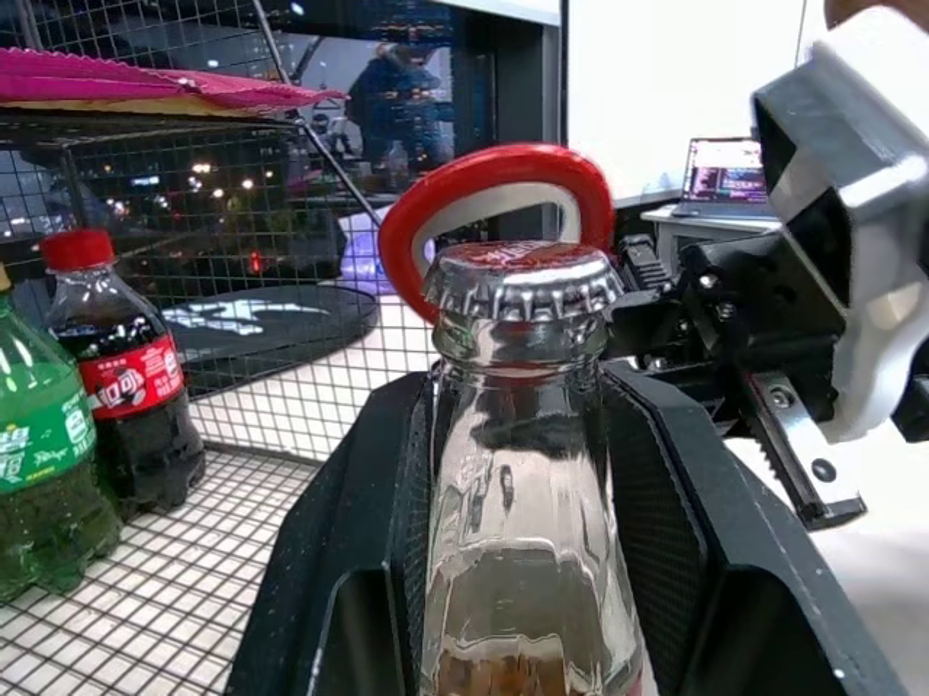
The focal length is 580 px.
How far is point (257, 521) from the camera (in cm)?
32.0
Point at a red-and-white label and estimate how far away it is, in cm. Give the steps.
Location: (131, 383)
Edge pixels: (125, 353), (143, 411)
Size in the image = sqrt((143 - 125)**2 + (411 - 353)**2) = 61 px
Physical size ~ 3.2 cm
Depth = focal length * physical size / size in the image = 580 * 3.2 / 61 = 30.4 cm
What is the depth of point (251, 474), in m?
0.361
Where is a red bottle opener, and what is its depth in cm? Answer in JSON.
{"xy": [498, 180], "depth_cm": 9.5}
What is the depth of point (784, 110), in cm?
12.2
